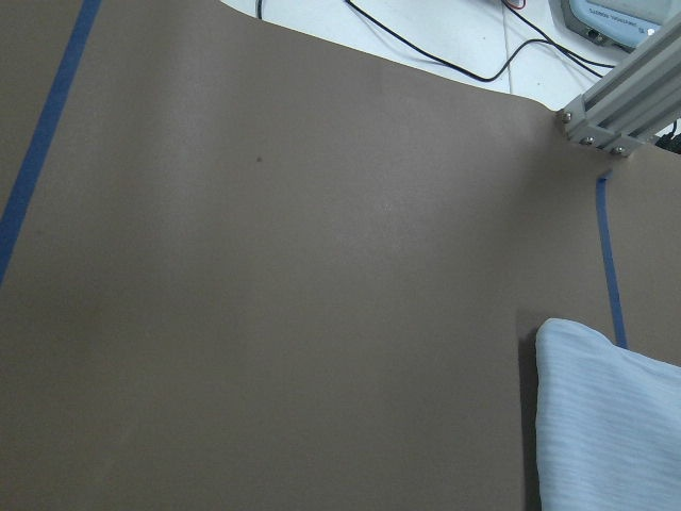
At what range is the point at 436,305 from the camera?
0.318 metres

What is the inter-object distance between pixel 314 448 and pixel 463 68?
46.8cm

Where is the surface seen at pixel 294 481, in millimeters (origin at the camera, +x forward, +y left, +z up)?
(253, 24, -114)

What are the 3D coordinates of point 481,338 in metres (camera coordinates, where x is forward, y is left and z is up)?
(0.321, -0.091, -0.052)

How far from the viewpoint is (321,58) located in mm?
362

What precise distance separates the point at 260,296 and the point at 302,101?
14.4 cm

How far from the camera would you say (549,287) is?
0.354 meters

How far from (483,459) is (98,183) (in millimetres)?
272

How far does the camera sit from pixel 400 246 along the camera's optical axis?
0.325 meters

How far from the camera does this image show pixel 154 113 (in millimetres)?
302

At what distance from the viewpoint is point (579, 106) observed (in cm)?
40.0

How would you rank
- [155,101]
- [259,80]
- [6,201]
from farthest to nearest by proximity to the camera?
[259,80] > [155,101] > [6,201]

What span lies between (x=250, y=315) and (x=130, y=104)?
0.148 metres

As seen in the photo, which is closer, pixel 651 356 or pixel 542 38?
pixel 651 356

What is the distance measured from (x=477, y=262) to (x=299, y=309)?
13.2cm

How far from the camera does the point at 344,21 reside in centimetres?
53.4

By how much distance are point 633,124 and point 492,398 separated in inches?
9.85

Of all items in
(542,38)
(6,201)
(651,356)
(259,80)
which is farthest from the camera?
(542,38)

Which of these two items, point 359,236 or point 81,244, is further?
point 359,236

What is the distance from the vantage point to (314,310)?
290mm

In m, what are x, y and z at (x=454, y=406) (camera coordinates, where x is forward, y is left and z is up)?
(0.298, -0.068, -0.089)

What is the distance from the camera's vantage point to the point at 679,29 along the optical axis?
1.066ft

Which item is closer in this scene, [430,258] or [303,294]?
[303,294]
